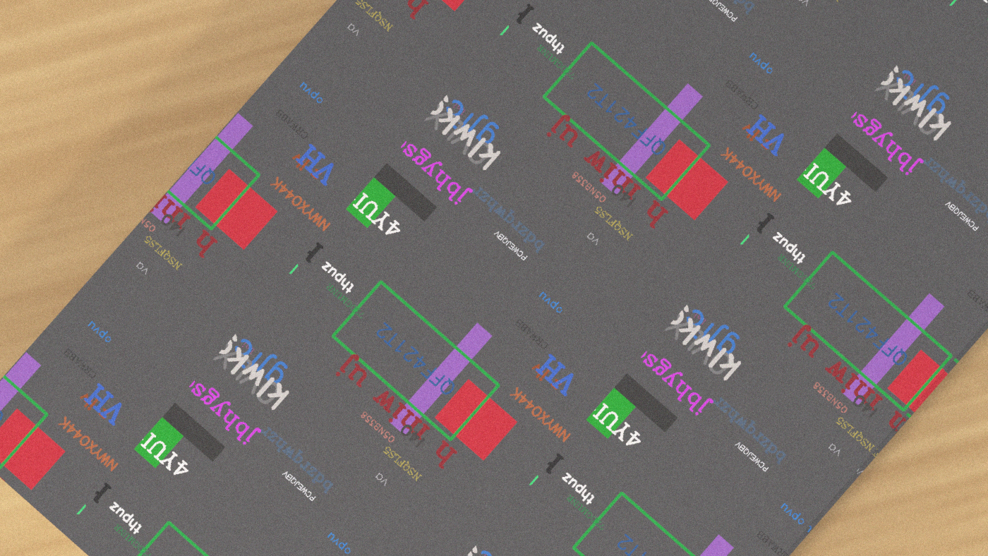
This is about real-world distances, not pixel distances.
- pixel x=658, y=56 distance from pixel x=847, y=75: 4cm.
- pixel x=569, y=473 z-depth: 74cm.
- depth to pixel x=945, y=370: 74cm.
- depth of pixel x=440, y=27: 75cm.
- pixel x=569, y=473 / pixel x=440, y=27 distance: 9cm.
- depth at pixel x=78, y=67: 77cm.
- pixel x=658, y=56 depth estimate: 75cm.
